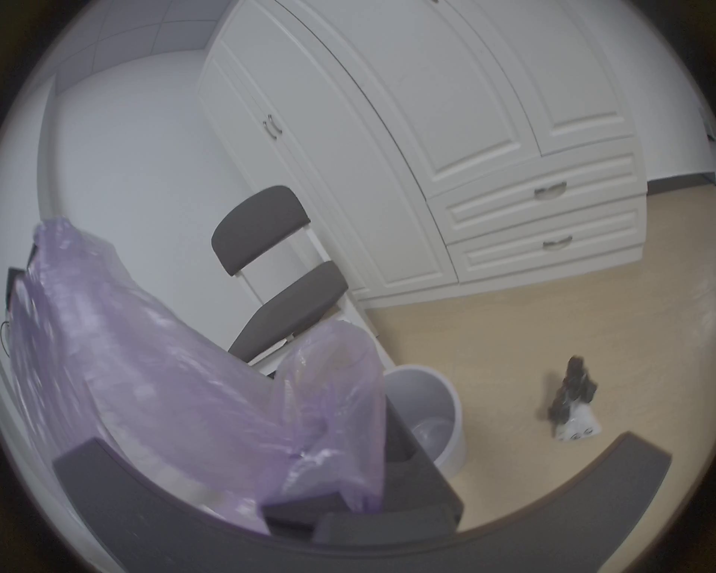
**Question:** Who is nearer to the camera, point <415, 157> or point <443, 277>?
**Answer:** Point <415, 157>

**Question:** Who is nearer to the camera, point <242, 123> or point <432, 162>?
**Answer:** Point <432, 162>

**Question:** Who is nearer to the camera, point <369, 284> or point <264, 353>?
**Answer:** Point <264, 353>

**Question:** i need the depth for point <484, 365>
**Answer:** Approximately 49.9 centimetres

**Question:** I want to know how far point <443, 277> is from point <415, 157>.
**Answer:** Approximately 48.0 centimetres

**Question:** How long would a straight line from point <264, 353> to point <484, 365> be?
**Answer:** Approximately 62.0 centimetres

**Question:** Any idea how far point <432, 162> is from point <369, 284>?
**Answer:** Approximately 64.7 centimetres

